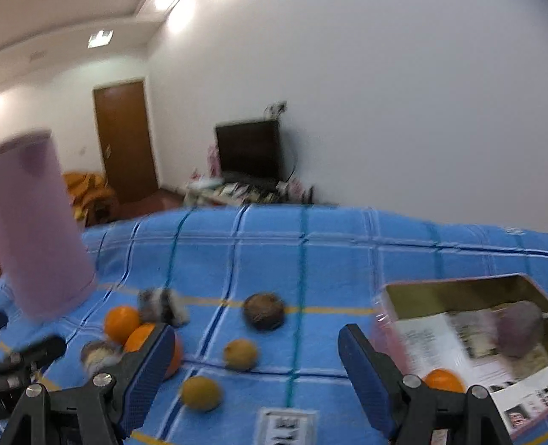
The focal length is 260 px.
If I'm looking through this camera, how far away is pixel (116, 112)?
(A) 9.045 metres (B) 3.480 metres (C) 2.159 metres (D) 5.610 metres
(B) 3.480 metres
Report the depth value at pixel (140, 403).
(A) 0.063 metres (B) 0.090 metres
(A) 0.063 metres
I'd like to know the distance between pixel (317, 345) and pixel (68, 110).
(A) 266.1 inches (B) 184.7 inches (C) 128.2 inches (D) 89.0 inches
(B) 184.7 inches
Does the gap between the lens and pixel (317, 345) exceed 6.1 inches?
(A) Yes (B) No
(A) Yes
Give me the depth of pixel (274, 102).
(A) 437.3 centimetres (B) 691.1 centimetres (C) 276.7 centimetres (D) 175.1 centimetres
(D) 175.1 centimetres
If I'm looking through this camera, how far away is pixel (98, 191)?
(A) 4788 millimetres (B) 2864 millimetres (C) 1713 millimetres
(B) 2864 millimetres
